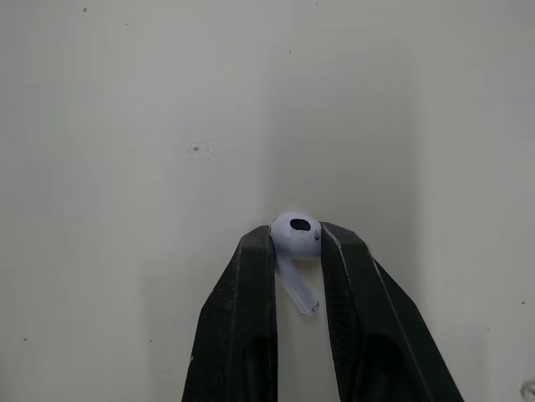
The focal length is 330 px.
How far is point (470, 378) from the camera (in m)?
0.105
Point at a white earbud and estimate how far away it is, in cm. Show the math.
Location: (294, 237)
Edge pixels: (293, 300), (296, 211)
Apparent size = √((296 − 293)² + (300 − 211)²) = 89 px
True size ≈ 2.6 cm
Distance from the camera = focal length × true size ÷ apparent size = 330 × 2.6 ÷ 89 = 9.6 cm
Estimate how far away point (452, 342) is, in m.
0.105
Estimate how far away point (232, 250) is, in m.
0.100
